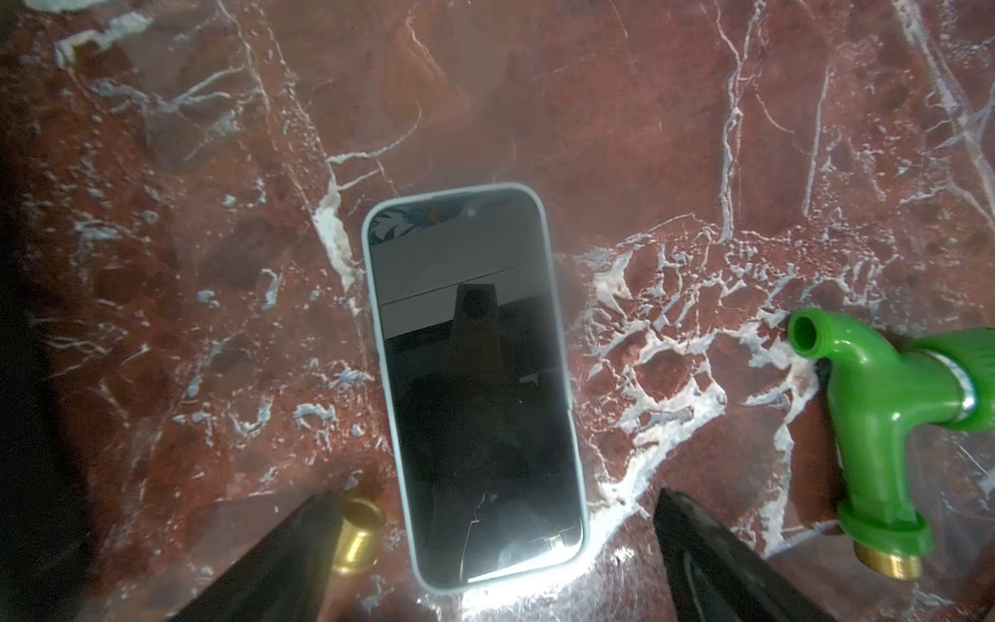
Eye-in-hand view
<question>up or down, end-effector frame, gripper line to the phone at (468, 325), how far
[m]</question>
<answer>up by 0.018m</answer>
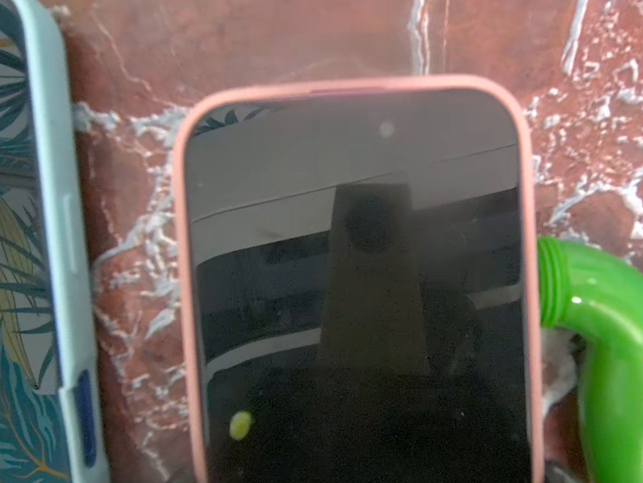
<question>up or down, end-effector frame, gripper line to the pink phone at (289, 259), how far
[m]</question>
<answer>up by 0.046m</answer>
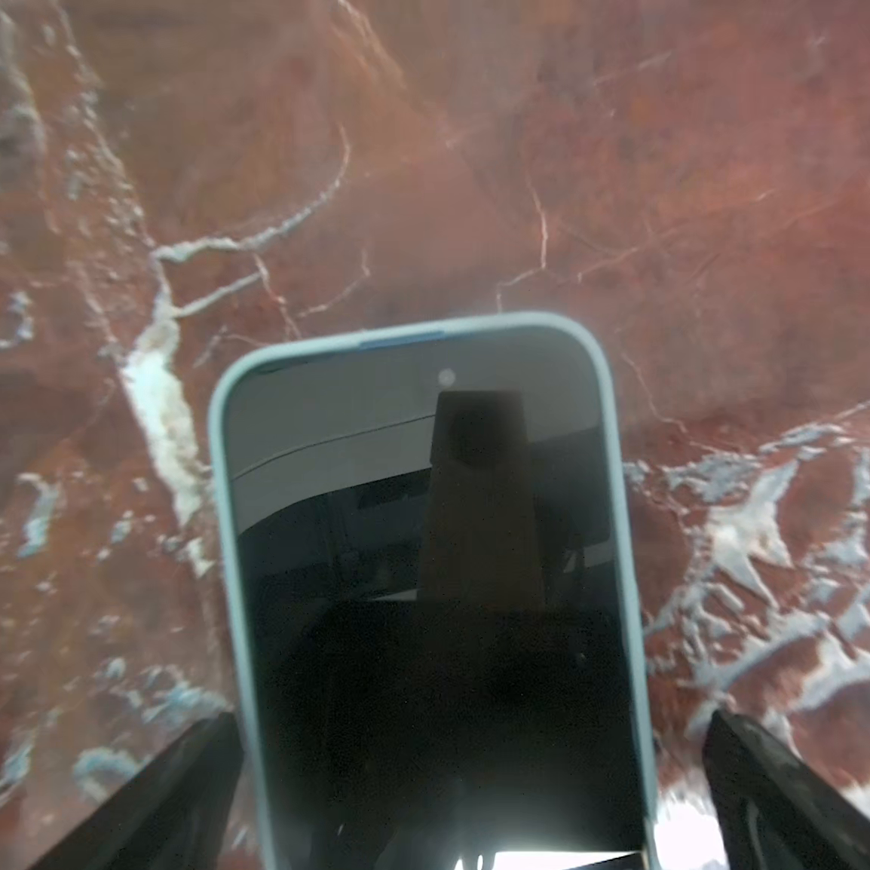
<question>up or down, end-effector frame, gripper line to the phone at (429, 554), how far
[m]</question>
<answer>up by 0.028m</answer>
